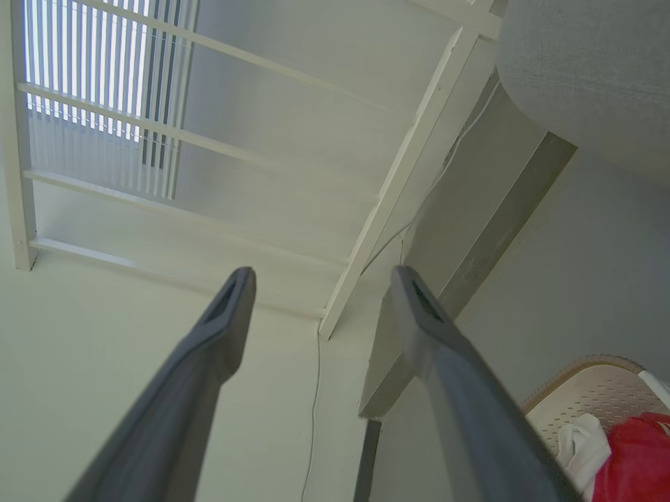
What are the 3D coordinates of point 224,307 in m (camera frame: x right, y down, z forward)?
(-0.028, 0.014, 0.085)

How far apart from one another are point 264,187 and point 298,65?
342mm

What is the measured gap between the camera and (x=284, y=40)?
32.58 inches

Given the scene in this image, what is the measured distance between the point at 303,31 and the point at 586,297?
2.675ft

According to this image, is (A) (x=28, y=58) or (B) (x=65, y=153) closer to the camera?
(A) (x=28, y=58)

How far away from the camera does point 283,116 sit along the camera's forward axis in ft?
3.04

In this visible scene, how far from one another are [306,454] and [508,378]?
2.001 ft

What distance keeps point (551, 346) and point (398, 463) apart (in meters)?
0.54

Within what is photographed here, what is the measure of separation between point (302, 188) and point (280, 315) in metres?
0.38

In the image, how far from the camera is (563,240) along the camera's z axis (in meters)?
0.61

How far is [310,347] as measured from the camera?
1017 millimetres

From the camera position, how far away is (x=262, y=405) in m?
0.94

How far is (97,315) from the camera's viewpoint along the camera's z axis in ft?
2.84

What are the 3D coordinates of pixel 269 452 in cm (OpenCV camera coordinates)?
(-18.3, 55.9, 92.5)

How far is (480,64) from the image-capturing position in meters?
0.83

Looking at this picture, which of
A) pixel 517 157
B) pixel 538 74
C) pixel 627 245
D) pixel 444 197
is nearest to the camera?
pixel 538 74

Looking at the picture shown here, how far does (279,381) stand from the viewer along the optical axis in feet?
3.19

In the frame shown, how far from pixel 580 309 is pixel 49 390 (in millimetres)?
1156

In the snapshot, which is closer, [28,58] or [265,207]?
[28,58]

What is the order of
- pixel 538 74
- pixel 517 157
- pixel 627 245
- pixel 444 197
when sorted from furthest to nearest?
1. pixel 444 197
2. pixel 517 157
3. pixel 627 245
4. pixel 538 74

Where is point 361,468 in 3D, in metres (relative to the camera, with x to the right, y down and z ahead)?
(0.077, 0.636, 0.997)

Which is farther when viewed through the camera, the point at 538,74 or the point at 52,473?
the point at 52,473

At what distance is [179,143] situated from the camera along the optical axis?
871 millimetres
